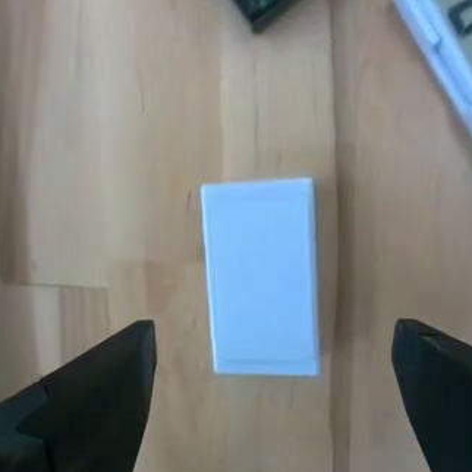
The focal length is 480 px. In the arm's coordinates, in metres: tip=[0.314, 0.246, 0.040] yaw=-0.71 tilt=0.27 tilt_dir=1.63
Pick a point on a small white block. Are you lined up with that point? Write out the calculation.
Small white block: at (261, 211)
Spot straight below the gripper: (290, 301)
Offset right in the picture ≈ -0.009 m
Offset up in the picture ≈ 0.027 m
Picture right, in the arm's axes = (cos(yaw), sin(yaw)) = (cos(-0.71), sin(-0.71)) = (0.758, -0.652)
Picture up, in the arm's axes = (-sin(yaw), cos(yaw)) = (0.652, 0.758)
Move = offset right * picture right + offset up * picture up = -0.009 * (0.758, -0.652) + 0.027 * (0.652, 0.758) = (0.011, 0.026) m
Goal = tip + move = (0.314, 0.246) + (0.011, 0.026) = (0.325, 0.272) m
Length of the move = sqrt(0.011^2 + 0.026^2) = 0.028 m
Lined up (within 0.02 m)? 0.028 >= 0.02, so no
